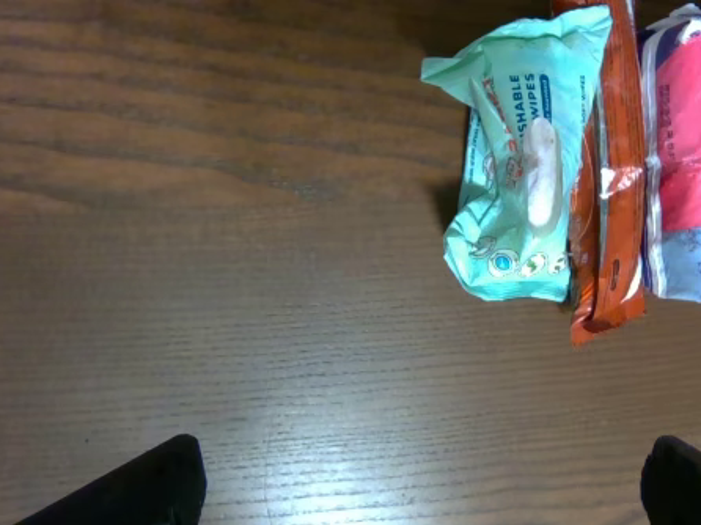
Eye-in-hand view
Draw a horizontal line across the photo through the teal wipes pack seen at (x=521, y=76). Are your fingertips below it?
yes
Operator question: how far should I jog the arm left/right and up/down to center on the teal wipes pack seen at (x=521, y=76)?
3.8cm right and 5.8cm up
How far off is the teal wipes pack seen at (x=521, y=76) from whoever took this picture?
19.1cm
